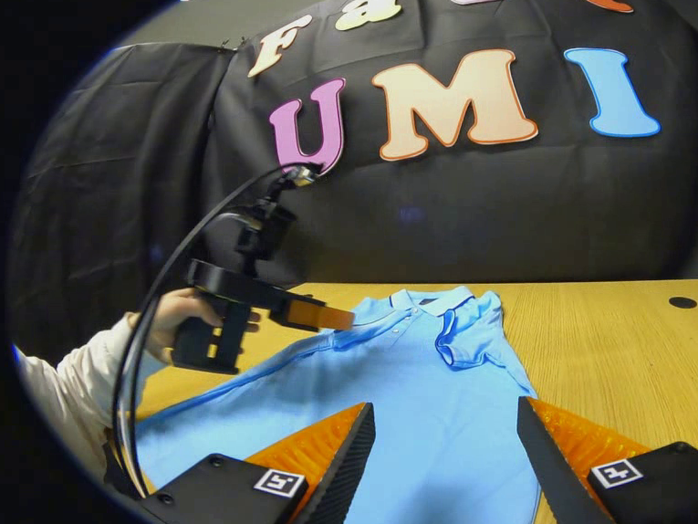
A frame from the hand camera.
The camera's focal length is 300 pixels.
- What's the range from the camera to the spot at pixel <474, 467>, in millimeters? A rough figure will do.
- 162 mm.
- What's the range from the camera to the spot at pixel <255, 393>, in millimeters? A rough figure will do.
- 344 mm.
- What's the range from the camera to the spot at pixel <311, 250>, in millimeters? A rough figure will do.
- 849 mm.
- What's the range from the camera to the spot at pixel <476, 382>, in millimeters? A rough figure will do.
- 274 mm.
- What's the range from the camera to the spot at pixel <457, 106>, in millimeters? A rough figure will do.
- 537 mm.
- What's the range from the camera to the spot at pixel <547, 464>, in millimeters? A rough figure will do.
- 64 mm.
- How far from the camera would you say the spot at pixel <347, 91> is, in millimeters? A rough figure will do.
- 664 mm.
- How far is it from the spot at pixel <347, 91> over to the spot at pixel <457, 106>, in millimeters? A rough figure will do.
- 306 mm.
